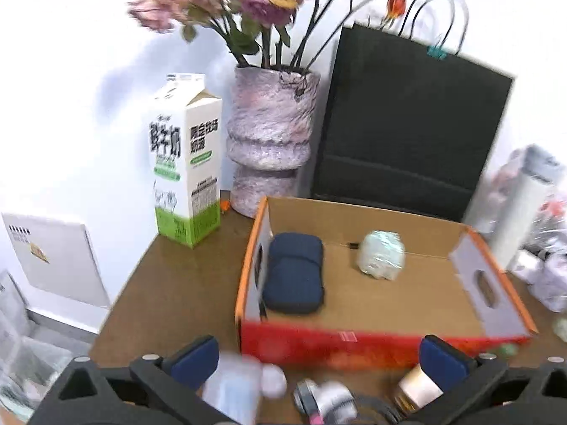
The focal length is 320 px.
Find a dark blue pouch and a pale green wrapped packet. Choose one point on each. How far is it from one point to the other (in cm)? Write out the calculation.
Dark blue pouch: at (293, 274), depth ≈ 36.6 cm
Pale green wrapped packet: at (382, 255), depth ≈ 40.2 cm
Offset in the image plane ≈ 11.4 cm
Depth offset = 40.2 - 36.6 = 3.6 cm
Straight-line distance = √(offset in the image plane² + depth offset²) = √(11.4² + 3.6²) = 12.0 cm
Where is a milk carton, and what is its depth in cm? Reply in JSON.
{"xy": [187, 164], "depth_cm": 34.1}
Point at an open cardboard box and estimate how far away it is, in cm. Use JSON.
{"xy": [424, 304], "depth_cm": 41.1}
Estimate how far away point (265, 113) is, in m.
0.383
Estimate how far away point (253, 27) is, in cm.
31.4
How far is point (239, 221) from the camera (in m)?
0.490
